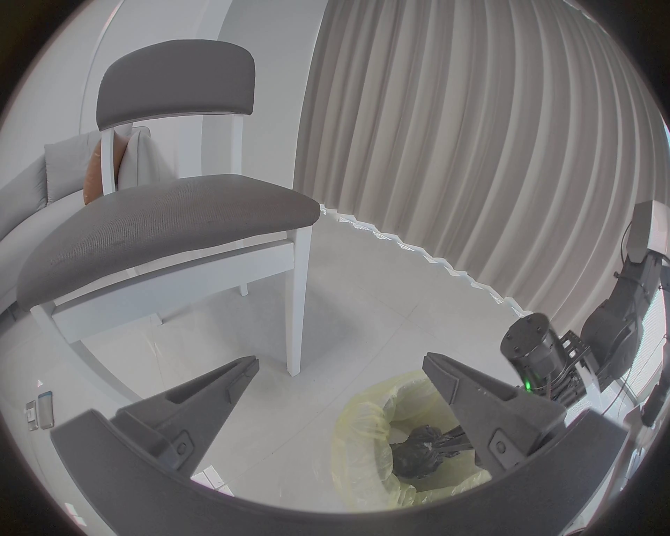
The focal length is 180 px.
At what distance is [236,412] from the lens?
32.1 centimetres

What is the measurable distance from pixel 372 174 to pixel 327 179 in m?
0.533

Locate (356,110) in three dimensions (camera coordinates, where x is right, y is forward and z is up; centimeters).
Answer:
(16.4, 123.6, 134.7)

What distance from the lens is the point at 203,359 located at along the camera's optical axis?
405 mm

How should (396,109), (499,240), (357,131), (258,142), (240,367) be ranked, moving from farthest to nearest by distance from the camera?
(258,142) > (357,131) > (396,109) > (499,240) > (240,367)

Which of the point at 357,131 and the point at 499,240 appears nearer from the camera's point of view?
the point at 499,240

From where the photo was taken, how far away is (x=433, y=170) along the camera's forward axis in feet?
3.308

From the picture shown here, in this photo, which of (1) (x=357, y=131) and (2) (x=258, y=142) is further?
(2) (x=258, y=142)

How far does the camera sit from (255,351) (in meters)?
0.474

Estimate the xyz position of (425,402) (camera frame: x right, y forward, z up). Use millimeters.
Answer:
(150, 244, -229)

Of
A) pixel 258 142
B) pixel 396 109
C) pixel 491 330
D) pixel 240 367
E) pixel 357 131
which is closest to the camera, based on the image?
pixel 240 367

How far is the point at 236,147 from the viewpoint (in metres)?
0.390

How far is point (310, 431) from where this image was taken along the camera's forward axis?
32.5cm

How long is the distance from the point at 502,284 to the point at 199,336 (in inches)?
60.73

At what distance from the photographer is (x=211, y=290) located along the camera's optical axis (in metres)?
0.183

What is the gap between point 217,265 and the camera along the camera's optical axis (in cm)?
17.7

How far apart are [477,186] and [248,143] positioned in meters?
1.879

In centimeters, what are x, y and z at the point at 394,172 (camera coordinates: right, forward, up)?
(42.1, 118.7, 68.9)

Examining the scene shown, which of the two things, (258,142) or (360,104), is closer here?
(360,104)

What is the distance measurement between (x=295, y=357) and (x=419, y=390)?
270mm

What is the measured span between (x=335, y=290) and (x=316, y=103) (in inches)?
74.31

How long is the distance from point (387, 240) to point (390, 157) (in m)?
0.653

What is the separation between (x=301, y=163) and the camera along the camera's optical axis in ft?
5.925
